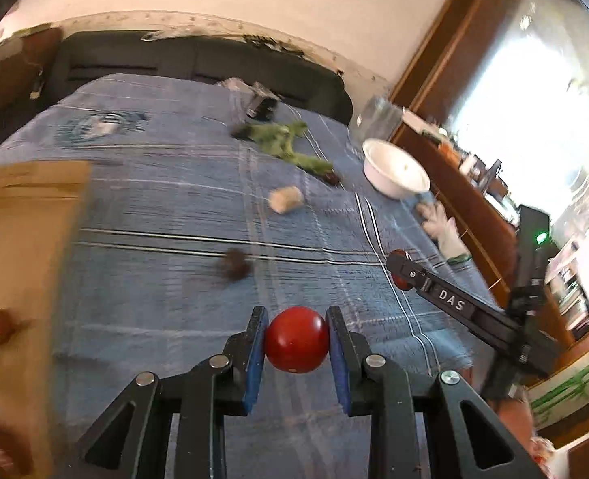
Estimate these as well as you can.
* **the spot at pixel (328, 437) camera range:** 5 inches.
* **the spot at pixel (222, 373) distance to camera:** 3 inches.
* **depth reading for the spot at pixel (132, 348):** 5 inches.
